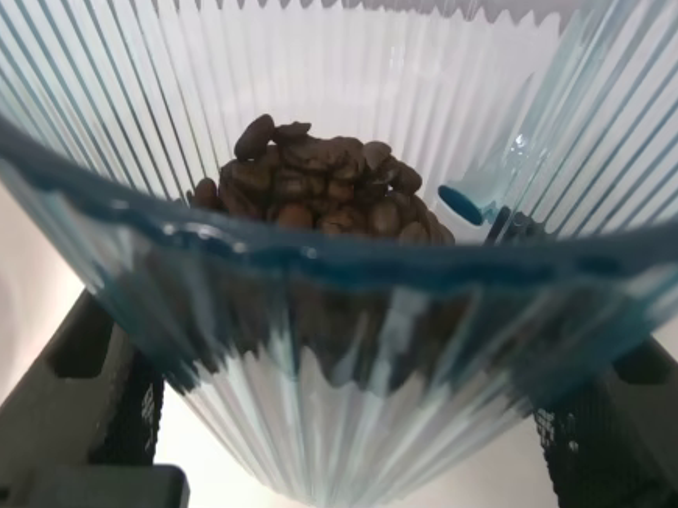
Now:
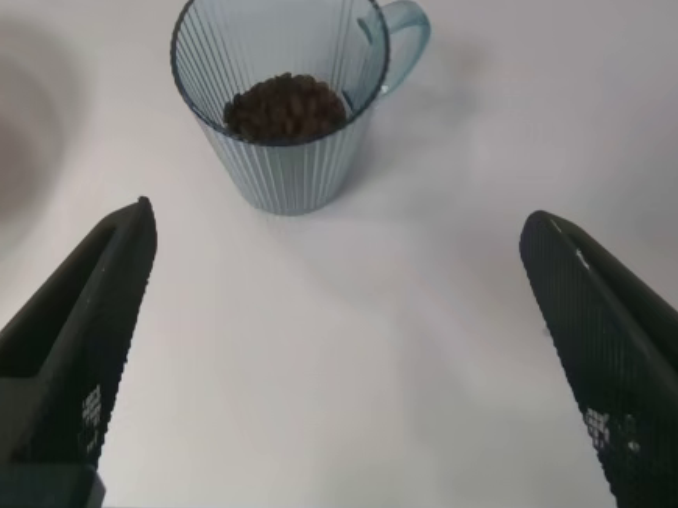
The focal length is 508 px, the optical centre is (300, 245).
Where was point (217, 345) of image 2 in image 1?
out of view
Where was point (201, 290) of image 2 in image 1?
out of view
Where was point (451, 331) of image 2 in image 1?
out of view
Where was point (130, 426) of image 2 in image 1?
out of view
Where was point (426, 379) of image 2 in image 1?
out of view
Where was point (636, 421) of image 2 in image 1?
on the gripper
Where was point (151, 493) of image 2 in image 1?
out of view
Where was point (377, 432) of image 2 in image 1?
out of view
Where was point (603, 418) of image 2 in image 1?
on the gripper
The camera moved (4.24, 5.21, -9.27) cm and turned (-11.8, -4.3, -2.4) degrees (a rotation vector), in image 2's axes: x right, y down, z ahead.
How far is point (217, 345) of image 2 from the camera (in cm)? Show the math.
In image 1: out of view, so can't triangulate
Depth by eye ~ 27.6 cm
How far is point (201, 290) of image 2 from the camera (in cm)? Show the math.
In image 1: out of view, so can't triangulate
Depth by eye ~ 28.3 cm
